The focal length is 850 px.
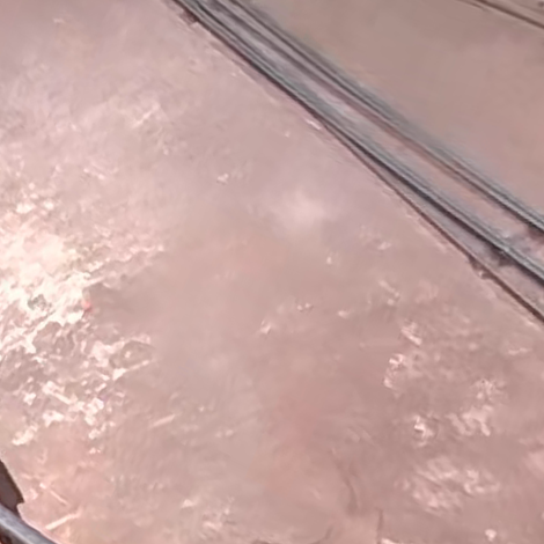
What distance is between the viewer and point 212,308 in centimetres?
74.4

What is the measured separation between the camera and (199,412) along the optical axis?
2.193 feet

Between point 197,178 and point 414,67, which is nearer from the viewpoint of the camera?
point 197,178

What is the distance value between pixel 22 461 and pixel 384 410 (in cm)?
28.4

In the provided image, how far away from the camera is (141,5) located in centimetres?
103.1

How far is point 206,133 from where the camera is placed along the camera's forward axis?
873mm

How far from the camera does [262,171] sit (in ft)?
2.784

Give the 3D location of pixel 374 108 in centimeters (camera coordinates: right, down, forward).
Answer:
(13.2, -21.6, 115.3)

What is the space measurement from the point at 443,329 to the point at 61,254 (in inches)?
13.40

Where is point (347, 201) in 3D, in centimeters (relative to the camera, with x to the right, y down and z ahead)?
(7.1, -6.8, 84.0)

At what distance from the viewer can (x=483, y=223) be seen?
1.036 metres

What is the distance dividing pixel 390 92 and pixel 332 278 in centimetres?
61.4

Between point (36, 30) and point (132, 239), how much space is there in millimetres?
355

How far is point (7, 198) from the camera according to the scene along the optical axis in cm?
79.9

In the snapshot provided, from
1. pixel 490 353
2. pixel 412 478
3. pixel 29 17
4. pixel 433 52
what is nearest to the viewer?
pixel 412 478

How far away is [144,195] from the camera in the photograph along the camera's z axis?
819 mm

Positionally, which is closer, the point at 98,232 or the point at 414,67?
the point at 98,232

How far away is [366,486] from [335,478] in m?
0.023

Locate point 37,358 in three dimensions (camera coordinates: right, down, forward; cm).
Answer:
(-19.4, 7.2, 69.0)

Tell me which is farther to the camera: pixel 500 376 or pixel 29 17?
pixel 29 17

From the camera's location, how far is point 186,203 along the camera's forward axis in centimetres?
82.2

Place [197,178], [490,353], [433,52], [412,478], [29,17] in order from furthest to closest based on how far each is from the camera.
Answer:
[433,52]
[29,17]
[197,178]
[490,353]
[412,478]

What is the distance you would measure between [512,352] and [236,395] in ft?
0.759
